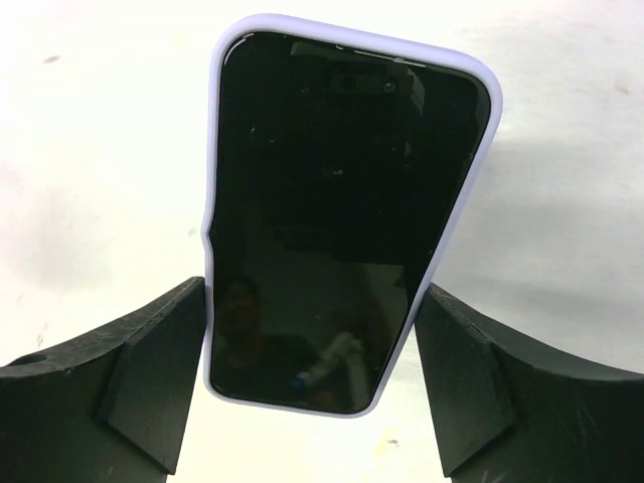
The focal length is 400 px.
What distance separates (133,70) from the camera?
0.280 m

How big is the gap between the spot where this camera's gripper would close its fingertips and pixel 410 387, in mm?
119

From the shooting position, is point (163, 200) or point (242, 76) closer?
point (242, 76)

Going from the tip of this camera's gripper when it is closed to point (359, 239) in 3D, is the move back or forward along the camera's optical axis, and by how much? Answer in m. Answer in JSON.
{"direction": "back", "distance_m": 0.030}

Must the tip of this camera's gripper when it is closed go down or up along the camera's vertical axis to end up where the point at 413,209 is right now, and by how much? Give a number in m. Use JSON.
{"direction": "up", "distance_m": 0.027}

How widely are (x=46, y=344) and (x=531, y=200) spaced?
393 mm

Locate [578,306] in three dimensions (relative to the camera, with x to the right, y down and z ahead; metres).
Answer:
(0.128, 0.033, 0.195)

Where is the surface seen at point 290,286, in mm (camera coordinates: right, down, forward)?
(-10, 15, 130)

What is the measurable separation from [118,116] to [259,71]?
0.241 m

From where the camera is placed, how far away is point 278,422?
26.6 cm

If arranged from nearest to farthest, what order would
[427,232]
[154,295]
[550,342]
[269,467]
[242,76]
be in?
[242,76] → [427,232] → [550,342] → [269,467] → [154,295]

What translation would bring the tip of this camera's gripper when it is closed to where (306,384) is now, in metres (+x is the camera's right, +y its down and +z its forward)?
(-0.002, 0.037, 0.003)

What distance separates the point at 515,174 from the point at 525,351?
0.468 ft

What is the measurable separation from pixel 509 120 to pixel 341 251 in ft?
0.435

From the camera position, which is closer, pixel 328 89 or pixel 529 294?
pixel 328 89

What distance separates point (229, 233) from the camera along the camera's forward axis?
120 mm

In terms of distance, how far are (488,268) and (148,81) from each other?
254 mm

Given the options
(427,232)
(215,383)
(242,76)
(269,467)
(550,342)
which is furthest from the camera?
(269,467)

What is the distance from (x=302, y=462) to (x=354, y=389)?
0.474 feet

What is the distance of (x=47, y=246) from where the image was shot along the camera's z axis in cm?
33.1

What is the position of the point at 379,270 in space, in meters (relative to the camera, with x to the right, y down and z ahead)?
(0.019, 0.009, 0.125)

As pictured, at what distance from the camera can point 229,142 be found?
10.5cm

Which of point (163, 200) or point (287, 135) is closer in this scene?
point (287, 135)

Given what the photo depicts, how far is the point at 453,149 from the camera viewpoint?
0.341 ft

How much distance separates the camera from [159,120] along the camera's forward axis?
27.6 centimetres

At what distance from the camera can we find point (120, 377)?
79 mm

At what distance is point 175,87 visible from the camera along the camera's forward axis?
0.880ft
